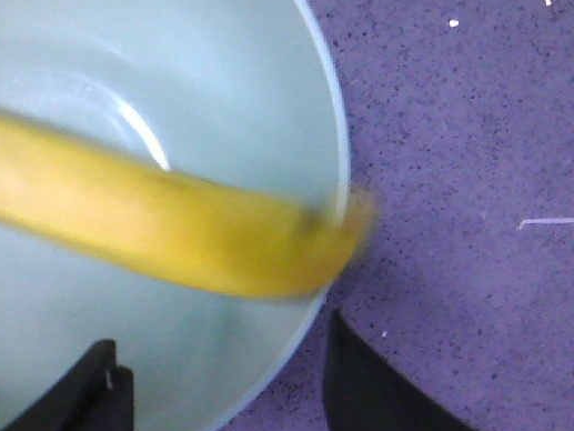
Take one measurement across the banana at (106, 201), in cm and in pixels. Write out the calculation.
Physical size ≈ 3.8 cm
Edges: (93, 256), (118, 153)
Size in pixels = √((118 − 93)² + (256 − 153)²) = 106 px
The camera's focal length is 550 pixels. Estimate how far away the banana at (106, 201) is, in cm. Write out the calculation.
Depth = focal length × physical size / size in pixels = 550 × 3.8 / 106 = 19.7 cm
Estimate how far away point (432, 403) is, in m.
0.08
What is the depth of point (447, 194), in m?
0.30
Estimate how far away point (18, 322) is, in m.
0.22
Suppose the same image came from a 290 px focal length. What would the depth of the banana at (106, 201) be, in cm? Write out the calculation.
Depth = focal length × physical size / size in pixels = 290 × 3.8 / 106 = 10.4 cm
